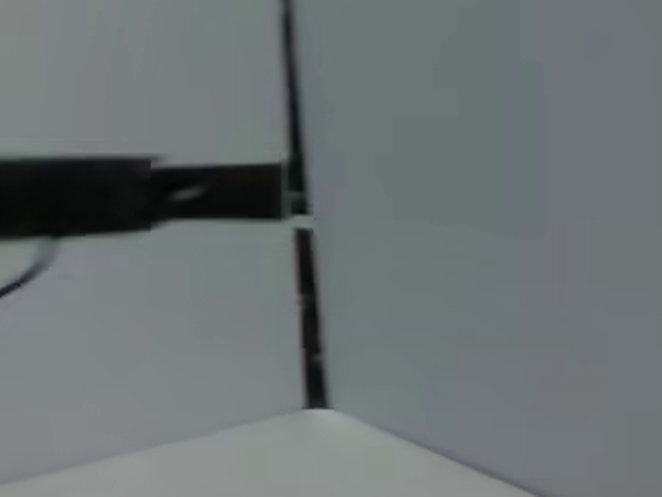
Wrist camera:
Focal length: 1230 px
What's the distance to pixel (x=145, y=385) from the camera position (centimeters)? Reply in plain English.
Approximately 92.5cm.

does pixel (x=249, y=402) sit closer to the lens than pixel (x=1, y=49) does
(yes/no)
no

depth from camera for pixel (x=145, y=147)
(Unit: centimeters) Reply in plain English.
Around 89.6cm.

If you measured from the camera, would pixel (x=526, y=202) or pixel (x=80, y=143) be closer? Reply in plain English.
That would be pixel (x=526, y=202).

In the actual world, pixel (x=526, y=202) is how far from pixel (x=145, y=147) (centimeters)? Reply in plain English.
approx 29.7cm

